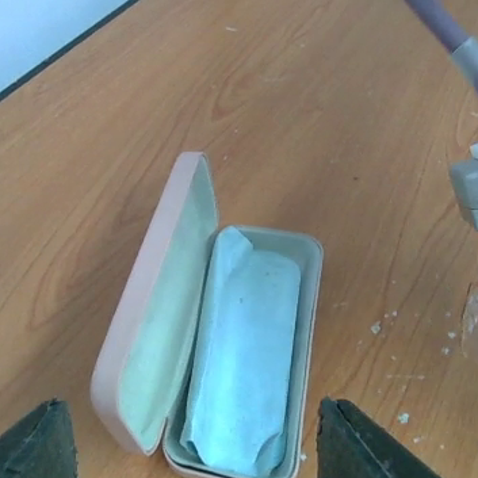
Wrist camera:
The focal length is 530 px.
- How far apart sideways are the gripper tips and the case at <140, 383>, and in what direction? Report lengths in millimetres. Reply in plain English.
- Looks like 24 millimeters left.
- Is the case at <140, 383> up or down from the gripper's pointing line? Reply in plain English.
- It's down.
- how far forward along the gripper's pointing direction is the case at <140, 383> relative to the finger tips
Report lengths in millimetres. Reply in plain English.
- Around 117 millimeters forward.
